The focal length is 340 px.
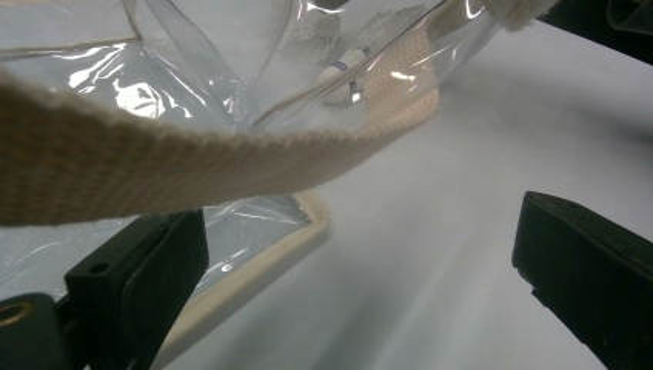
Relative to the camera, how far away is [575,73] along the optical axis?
38.9 cm

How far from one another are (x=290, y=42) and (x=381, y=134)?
0.963 ft

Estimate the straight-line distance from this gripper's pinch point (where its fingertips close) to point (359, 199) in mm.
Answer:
87

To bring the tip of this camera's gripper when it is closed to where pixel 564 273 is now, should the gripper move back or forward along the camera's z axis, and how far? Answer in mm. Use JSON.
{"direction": "back", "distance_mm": 39}

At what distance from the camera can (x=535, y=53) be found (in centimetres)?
40.7

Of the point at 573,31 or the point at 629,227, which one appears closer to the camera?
the point at 629,227

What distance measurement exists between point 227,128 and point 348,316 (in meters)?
0.143

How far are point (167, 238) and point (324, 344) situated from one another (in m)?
0.097

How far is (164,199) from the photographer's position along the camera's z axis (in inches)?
1.64

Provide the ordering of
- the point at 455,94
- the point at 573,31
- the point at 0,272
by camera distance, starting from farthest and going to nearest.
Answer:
the point at 573,31 > the point at 455,94 > the point at 0,272

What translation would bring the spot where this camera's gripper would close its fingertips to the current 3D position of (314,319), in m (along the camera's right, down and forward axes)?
(-0.015, 0.052, 0.034)

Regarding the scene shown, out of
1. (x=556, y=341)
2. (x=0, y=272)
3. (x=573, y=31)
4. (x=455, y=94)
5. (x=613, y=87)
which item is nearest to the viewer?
(x=0, y=272)

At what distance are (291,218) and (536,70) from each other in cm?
35.5

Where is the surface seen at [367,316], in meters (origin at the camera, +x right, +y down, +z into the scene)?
(0.018, 0.060, 0.153)

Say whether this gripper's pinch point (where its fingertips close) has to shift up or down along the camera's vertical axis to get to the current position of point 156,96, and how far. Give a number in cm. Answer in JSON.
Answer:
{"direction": "up", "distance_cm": 6.9}

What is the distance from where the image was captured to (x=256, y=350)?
13.5 centimetres

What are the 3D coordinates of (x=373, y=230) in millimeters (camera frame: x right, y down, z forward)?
(26, 25, 186)

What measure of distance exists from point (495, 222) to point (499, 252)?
2.2 centimetres

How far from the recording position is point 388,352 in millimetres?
144

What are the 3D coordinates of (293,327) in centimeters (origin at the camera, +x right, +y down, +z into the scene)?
(-1.4, 6.1, 14.4)

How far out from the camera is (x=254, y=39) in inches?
12.33

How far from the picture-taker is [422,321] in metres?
0.156

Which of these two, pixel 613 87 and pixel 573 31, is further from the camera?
pixel 573 31

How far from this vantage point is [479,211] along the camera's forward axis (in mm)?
211

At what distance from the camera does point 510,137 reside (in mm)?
274

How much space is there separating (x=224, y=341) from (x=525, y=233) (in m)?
0.117

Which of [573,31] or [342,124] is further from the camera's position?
[573,31]
